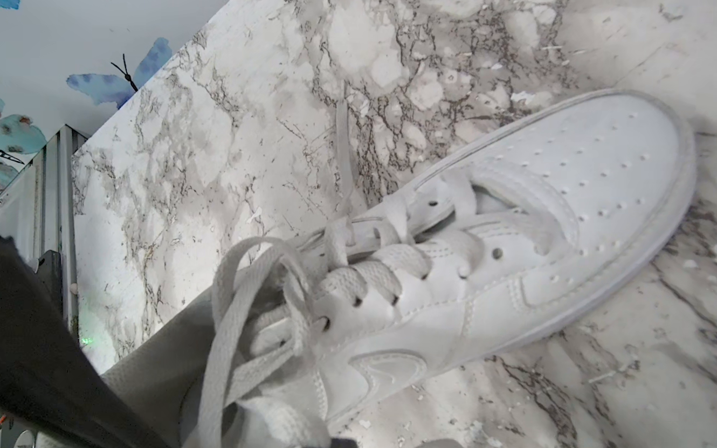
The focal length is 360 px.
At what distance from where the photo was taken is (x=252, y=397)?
0.103 metres

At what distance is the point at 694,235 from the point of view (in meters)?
0.178

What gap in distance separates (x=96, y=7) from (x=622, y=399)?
1.937ft

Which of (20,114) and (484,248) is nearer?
(484,248)

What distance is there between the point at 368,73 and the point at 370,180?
0.299 feet

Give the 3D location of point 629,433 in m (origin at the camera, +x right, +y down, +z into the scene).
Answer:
(0.111, 0.081, 0.156)

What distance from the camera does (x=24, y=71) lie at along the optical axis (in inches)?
16.60

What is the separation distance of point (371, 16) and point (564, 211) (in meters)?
0.247

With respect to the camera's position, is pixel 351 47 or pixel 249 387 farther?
pixel 351 47

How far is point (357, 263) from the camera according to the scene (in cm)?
12.9

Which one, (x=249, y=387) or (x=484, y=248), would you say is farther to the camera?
(x=484, y=248)

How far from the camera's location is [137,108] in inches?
16.46

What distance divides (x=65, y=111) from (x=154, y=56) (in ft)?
0.467

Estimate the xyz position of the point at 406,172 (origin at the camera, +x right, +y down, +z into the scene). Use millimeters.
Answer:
(30, -30, 246)

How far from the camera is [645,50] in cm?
22.3

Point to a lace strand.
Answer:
[290,421]

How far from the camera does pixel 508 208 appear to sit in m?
0.141

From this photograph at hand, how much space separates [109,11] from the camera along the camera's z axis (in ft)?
1.420
